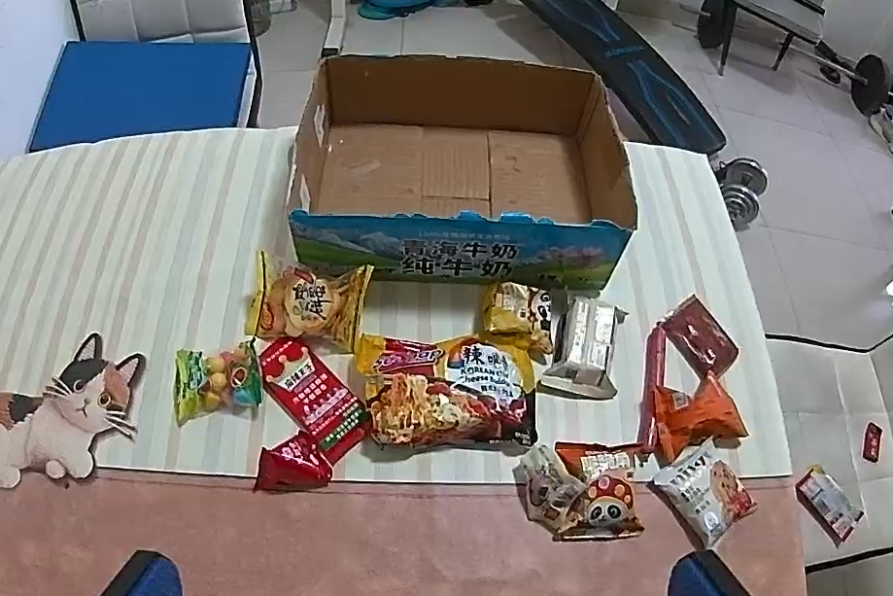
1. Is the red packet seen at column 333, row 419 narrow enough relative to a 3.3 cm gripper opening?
No.
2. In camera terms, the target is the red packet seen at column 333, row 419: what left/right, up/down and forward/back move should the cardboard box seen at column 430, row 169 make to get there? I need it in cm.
left 10, down 30, back 13
